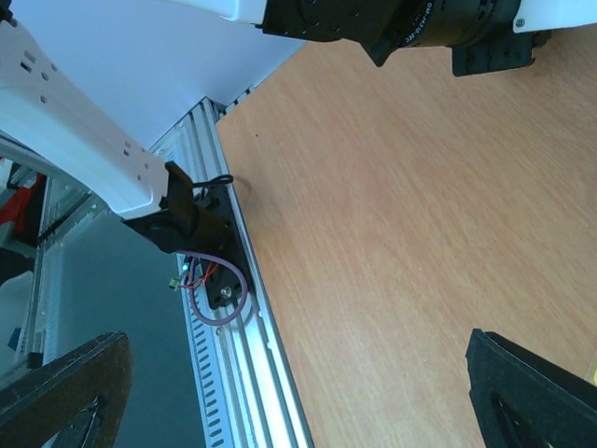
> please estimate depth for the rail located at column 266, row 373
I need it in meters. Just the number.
0.414
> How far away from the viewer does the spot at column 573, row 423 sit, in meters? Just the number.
0.059
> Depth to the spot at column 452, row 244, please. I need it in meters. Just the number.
0.350
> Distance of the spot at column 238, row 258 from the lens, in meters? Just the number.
0.489
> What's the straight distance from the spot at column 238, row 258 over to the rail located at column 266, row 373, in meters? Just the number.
0.151
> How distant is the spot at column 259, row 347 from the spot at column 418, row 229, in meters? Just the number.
0.226
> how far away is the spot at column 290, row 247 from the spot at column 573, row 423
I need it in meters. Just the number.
0.403
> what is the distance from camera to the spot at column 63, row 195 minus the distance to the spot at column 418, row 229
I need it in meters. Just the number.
0.545
